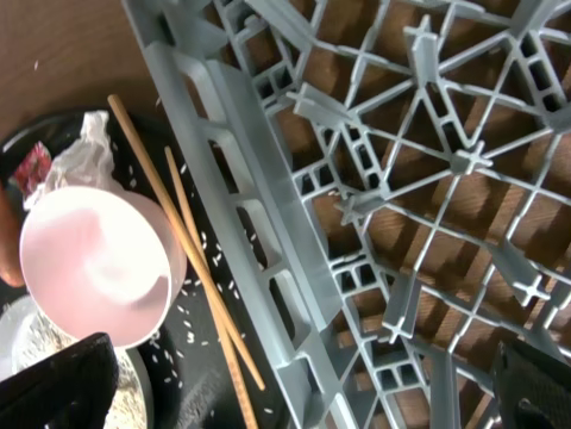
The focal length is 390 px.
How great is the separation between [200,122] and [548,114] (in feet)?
0.59

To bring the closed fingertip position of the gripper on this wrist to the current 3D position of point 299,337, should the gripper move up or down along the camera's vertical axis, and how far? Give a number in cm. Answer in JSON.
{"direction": "down", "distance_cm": 2.6}

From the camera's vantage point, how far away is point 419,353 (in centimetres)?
23.8

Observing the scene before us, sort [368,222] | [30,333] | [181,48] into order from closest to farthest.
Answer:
1. [181,48]
2. [368,222]
3. [30,333]

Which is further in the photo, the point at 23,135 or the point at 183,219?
the point at 23,135

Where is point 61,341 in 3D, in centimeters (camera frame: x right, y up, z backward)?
(-20.6, -11.7, -36.1)

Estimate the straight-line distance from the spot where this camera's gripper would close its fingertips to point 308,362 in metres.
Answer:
0.11

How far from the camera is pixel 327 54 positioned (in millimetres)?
245

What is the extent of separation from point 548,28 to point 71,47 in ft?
1.17

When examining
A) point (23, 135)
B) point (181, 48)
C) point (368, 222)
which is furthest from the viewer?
point (23, 135)

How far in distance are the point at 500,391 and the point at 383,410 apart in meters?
0.19

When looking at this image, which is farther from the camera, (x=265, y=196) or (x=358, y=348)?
(x=358, y=348)

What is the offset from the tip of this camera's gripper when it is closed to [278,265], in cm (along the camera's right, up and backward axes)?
(-0.6, 0.9, -10.3)

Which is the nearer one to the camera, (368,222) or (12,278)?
(368,222)

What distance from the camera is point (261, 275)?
181mm

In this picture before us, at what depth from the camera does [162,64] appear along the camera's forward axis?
0.596 feet

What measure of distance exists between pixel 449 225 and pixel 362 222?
0.172ft

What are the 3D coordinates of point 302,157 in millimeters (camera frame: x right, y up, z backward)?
(12, 38, -260)

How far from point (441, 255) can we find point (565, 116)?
0.10 meters

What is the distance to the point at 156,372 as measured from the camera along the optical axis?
13.10 inches

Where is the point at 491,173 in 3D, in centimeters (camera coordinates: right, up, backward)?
(11.7, 2.3, -21.3)

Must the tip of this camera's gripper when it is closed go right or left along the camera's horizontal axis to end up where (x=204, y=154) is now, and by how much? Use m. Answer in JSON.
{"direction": "left", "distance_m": 0.041}

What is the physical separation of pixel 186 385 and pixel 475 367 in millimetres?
223

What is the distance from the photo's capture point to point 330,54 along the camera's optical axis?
0.803 ft

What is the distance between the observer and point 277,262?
201 millimetres

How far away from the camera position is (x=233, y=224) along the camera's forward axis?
18.0 centimetres

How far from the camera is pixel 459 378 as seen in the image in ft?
0.78
